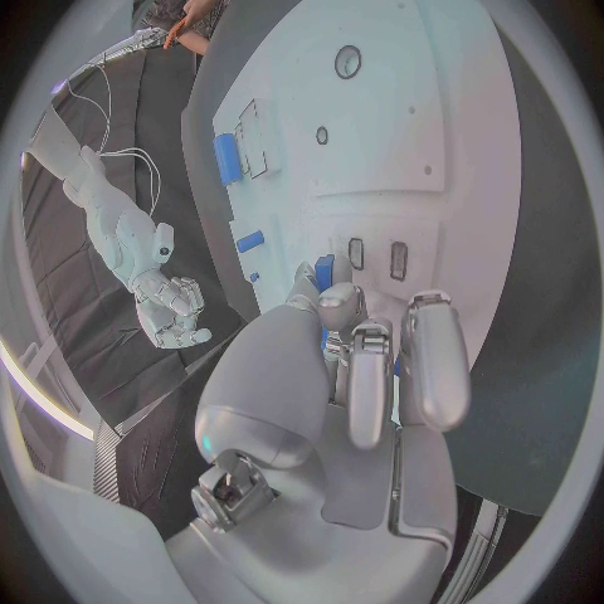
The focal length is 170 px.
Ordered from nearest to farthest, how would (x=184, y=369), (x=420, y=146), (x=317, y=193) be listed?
(x=420, y=146) < (x=317, y=193) < (x=184, y=369)

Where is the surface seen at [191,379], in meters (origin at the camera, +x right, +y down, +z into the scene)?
(-0.809, 0.436, 1.021)

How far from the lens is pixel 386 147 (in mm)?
84

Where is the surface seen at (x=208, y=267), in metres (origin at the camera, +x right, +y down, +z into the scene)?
(-0.698, -0.212, 1.110)

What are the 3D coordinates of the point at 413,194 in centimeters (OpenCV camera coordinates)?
(7.2, -5.8, 9.0)

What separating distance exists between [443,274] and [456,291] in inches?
0.52

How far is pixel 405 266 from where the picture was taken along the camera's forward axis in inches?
4.30

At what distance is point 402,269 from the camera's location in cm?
11.3

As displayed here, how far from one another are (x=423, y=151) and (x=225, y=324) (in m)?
1.47

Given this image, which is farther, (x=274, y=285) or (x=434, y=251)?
(x=274, y=285)

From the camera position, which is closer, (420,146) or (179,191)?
(420,146)

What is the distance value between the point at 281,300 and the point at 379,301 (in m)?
0.16

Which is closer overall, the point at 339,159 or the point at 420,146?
the point at 420,146

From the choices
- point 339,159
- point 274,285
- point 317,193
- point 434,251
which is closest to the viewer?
point 434,251

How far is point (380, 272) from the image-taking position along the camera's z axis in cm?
12.7

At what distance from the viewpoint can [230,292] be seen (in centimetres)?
59.2

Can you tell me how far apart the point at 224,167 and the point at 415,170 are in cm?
24.0

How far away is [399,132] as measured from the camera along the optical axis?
7.4cm

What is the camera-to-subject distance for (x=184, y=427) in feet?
2.44

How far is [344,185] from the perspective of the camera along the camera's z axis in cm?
11.9

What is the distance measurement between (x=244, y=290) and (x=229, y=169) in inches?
11.08

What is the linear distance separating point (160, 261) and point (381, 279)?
32.1 cm

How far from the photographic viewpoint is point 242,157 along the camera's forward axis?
198 mm
